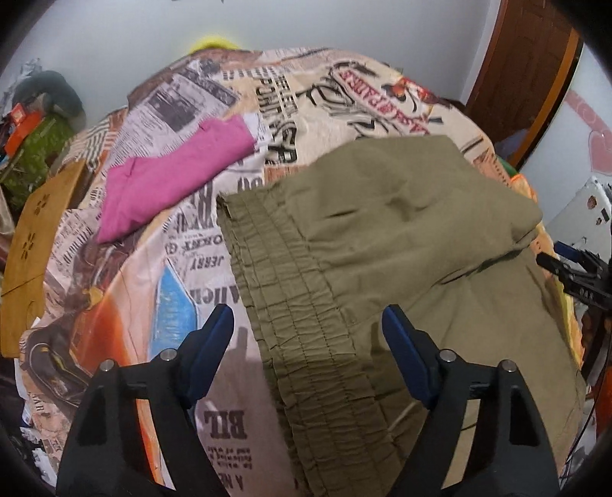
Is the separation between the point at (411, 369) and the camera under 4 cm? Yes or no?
No.
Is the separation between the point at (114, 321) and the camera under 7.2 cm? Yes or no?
No.
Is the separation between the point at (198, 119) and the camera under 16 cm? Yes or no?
No.
